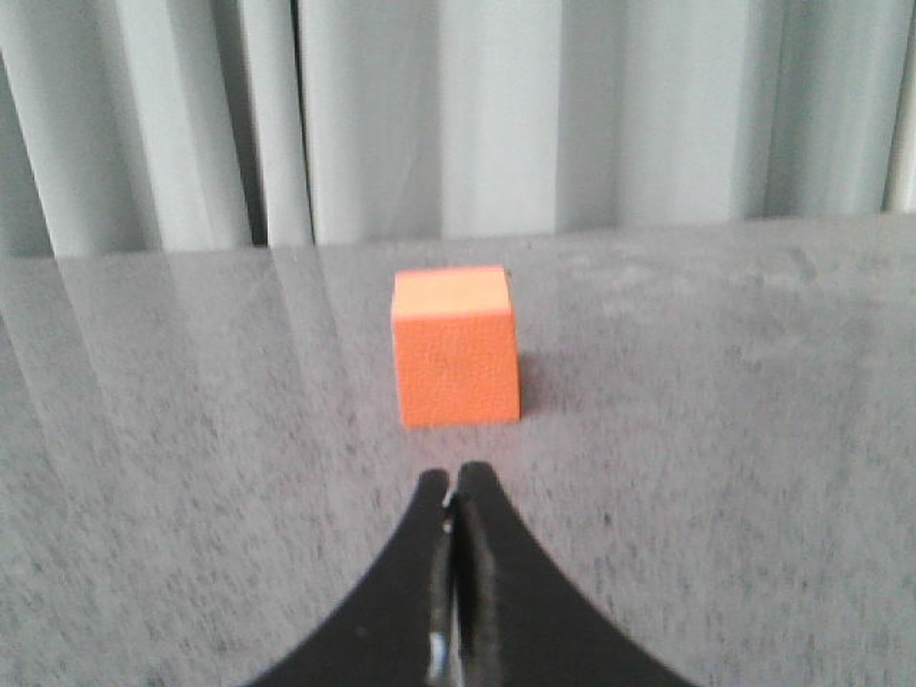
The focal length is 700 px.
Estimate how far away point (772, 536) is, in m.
0.265
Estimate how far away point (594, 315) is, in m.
0.469
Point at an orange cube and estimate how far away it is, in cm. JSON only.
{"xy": [452, 315], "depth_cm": 32.9}
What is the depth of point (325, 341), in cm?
46.1
